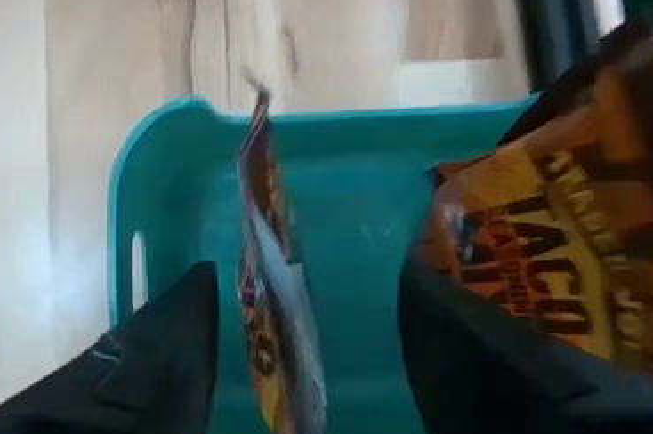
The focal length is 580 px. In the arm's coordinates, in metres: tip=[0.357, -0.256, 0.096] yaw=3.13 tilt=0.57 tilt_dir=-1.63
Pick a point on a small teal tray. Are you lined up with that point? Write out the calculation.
Small teal tray: at (358, 159)
Spot straight below the gripper: (285, 305)
Error right in the image: about 0.026 m
Error up in the image: about 0.052 m
Image right, in the arm's axes = (cos(yaw), sin(yaw)) = (cos(3.13), sin(3.13)) = (-1.000, 0.012)
Image up, in the arm's axes = (-sin(yaw), cos(yaw)) = (-0.012, -1.000)
Move = error right * image right + error up * image up = 0.026 * (-1.000, 0.012) + 0.052 * (-0.012, -1.000) = (-0.027, -0.052) m
New position = tip + move = (0.357, -0.256) + (-0.027, -0.052) = (0.330, -0.308) m
Length of the move = sqrt((-0.027)^2 + (-0.052)^2) = 0.059 m
Lined up (within 0.02 m)? 0.059 >= 0.02, so no
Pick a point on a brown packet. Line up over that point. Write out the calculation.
Brown packet: at (579, 230)
Spot straight below the gripper: (285, 305)
Error right in the image: about 0.056 m
Error up in the image: about 0.014 m
Image right, in the arm's axes = (cos(yaw), sin(yaw)) = (cos(3.13), sin(3.13)) = (-1.000, 0.012)
Image up, in the arm's axes = (-sin(yaw), cos(yaw)) = (-0.012, -1.000)
Move = error right * image right + error up * image up = 0.056 * (-1.000, 0.012) + 0.014 * (-0.012, -1.000) = (-0.056, -0.013) m
New position = tip + move = (0.357, -0.256) + (-0.056, -0.013) = (0.301, -0.269) m
Length of the move = sqrt((-0.056)^2 + (-0.013)^2) = 0.057 m
Already lined up (within 0.02 m)? 0.057 >= 0.02, so no
